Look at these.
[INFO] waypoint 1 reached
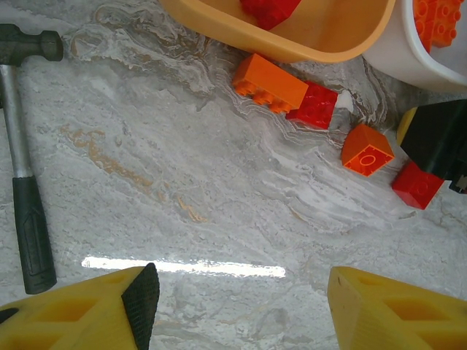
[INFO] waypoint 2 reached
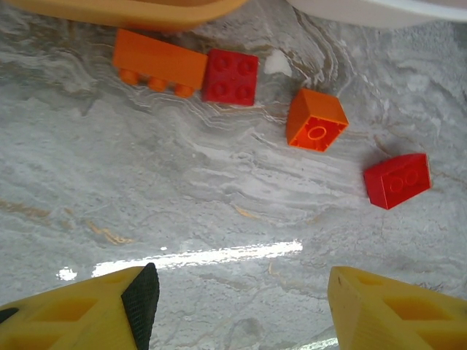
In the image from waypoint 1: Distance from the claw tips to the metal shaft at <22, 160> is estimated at 16.8cm.
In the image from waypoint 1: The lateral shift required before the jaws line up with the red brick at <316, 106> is 6.0cm right.
